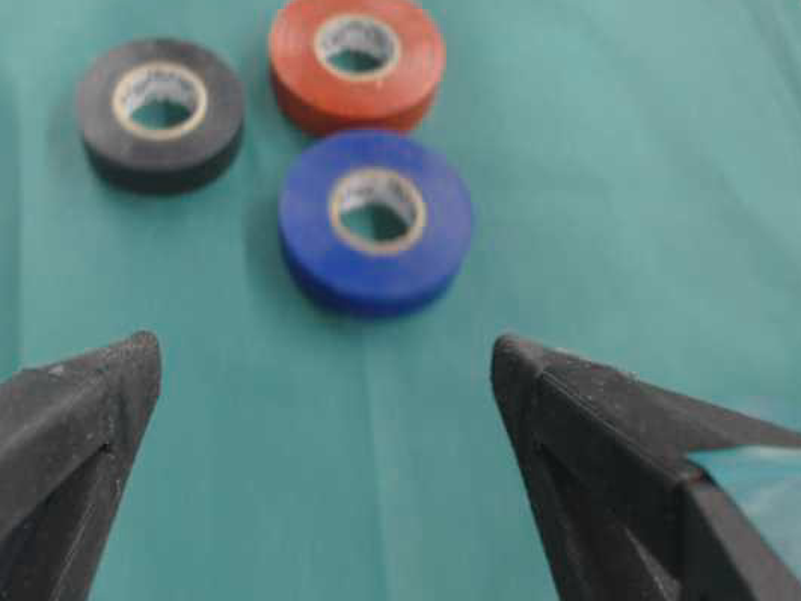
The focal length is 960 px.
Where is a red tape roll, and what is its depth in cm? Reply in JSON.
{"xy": [361, 20], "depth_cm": 41.3}
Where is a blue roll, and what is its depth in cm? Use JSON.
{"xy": [361, 277], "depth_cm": 35.1}
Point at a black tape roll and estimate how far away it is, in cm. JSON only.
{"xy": [177, 157], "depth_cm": 37.0}
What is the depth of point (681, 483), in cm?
9.6
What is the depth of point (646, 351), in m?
0.367
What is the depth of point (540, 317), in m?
0.371
